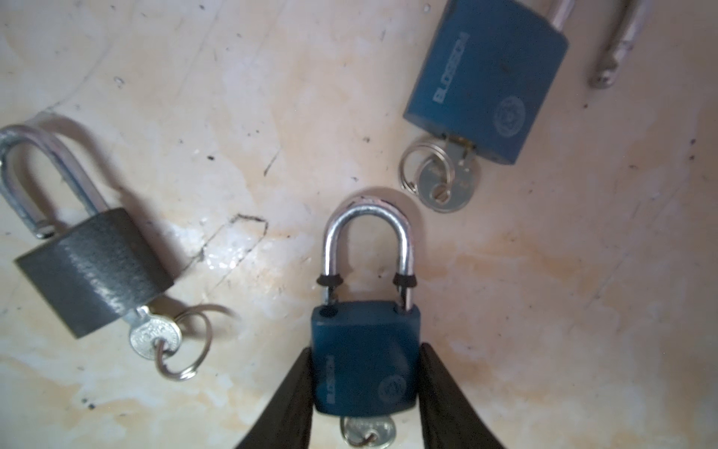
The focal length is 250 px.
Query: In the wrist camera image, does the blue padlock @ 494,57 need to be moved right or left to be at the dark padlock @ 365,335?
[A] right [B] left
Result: B
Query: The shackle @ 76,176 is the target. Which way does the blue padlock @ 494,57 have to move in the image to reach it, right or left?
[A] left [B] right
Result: A
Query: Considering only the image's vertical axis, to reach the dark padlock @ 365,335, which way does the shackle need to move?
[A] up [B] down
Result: B
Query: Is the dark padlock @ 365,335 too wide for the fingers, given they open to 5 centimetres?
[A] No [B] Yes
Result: A
